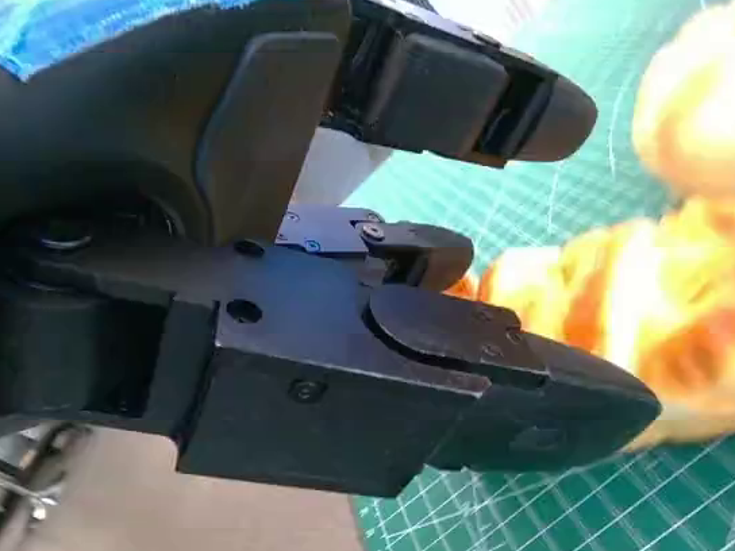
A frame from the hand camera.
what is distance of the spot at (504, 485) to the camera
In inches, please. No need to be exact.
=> Around 7 inches
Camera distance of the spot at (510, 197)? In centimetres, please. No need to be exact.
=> Around 28 centimetres
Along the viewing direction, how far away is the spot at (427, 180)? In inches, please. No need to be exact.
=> Around 14 inches
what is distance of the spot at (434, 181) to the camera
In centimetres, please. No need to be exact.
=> Around 35 centimetres
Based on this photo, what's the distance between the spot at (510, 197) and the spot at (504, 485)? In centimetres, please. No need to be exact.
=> Around 16 centimetres
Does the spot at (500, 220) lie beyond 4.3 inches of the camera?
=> Yes
